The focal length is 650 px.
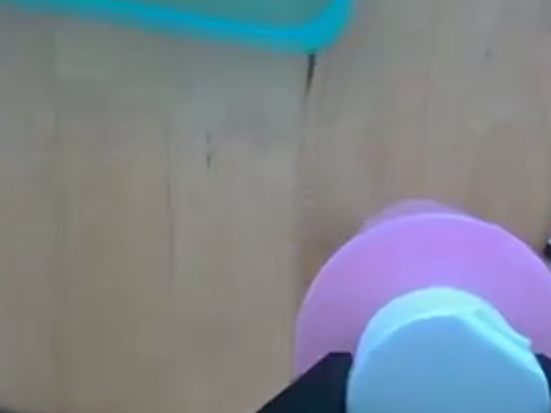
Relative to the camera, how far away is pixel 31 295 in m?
0.27

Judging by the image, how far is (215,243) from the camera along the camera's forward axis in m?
0.25

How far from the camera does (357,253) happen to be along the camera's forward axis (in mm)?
107

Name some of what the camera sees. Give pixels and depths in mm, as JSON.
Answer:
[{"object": "pink bottle", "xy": [431, 293], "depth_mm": 88}]

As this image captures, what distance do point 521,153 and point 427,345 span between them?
16.6 cm

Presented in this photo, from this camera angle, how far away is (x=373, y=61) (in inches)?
9.18

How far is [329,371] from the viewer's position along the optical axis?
9.4 centimetres

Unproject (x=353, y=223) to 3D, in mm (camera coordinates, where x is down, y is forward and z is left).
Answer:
(6, 238, -29)

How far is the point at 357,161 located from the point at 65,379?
145mm

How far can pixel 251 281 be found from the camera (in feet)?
0.81

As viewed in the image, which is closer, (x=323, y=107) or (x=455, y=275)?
(x=455, y=275)

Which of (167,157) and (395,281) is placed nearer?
(395,281)

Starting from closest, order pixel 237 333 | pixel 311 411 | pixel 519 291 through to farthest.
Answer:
pixel 311 411
pixel 519 291
pixel 237 333

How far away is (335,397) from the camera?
3.33 inches

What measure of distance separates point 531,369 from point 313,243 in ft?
0.55

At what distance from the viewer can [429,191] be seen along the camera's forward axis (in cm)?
23.1

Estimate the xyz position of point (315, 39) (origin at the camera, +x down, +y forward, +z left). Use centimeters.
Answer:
(-5.9, 23.7, -1.5)

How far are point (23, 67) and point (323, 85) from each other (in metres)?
0.11
